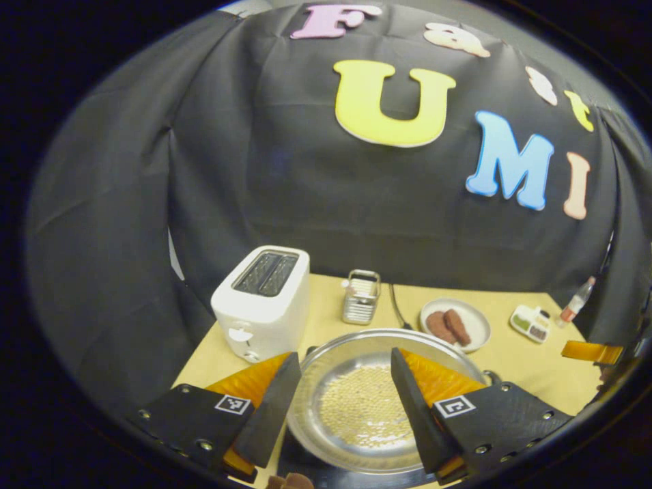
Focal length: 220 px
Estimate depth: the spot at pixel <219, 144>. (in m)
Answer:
about 0.520 meters
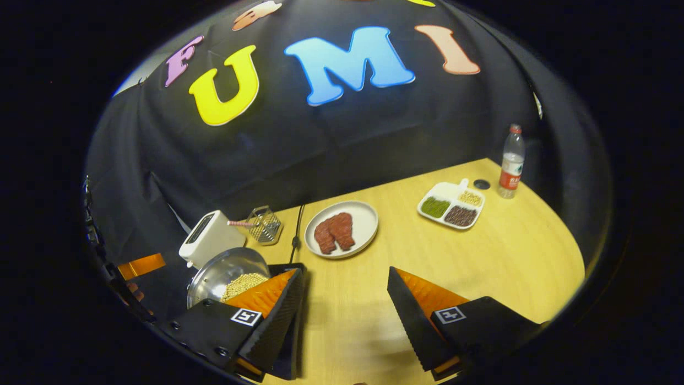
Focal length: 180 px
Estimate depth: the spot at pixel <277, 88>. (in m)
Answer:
about 0.441 meters
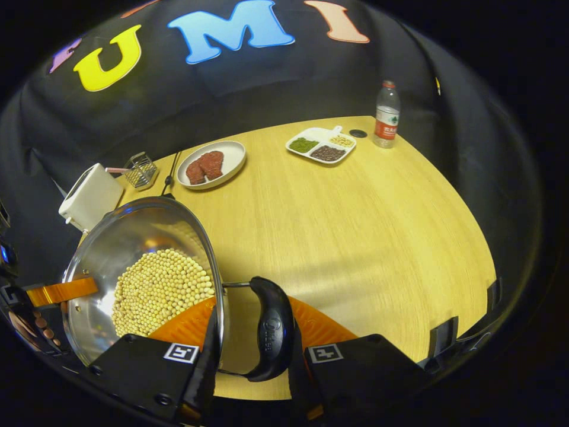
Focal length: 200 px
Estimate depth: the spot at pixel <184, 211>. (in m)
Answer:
about 0.147 meters
